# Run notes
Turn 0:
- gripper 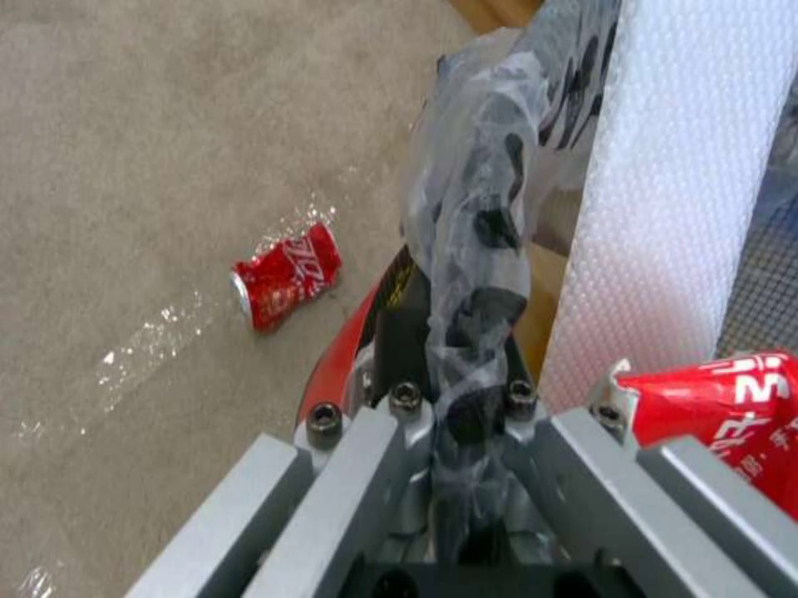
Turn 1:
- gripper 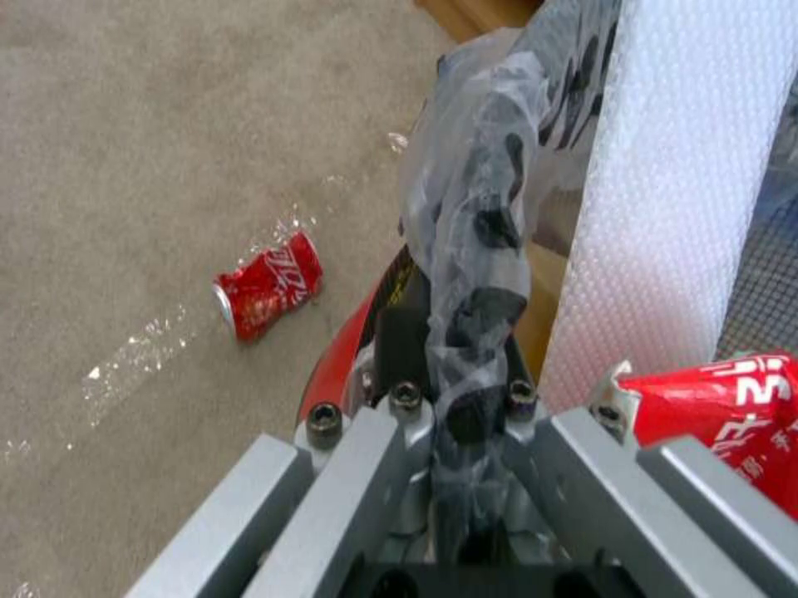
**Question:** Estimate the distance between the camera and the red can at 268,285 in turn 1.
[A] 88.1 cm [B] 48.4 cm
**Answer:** B

